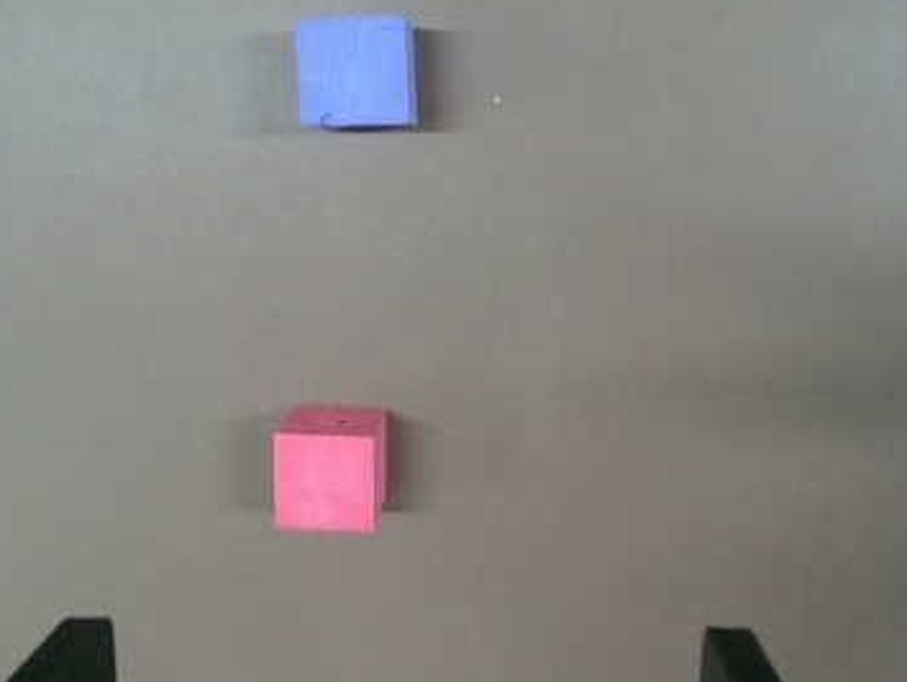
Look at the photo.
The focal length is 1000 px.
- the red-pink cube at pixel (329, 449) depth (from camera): 0.58 metres.
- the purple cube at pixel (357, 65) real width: 0.06 metres.
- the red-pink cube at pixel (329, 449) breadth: 0.07 metres.
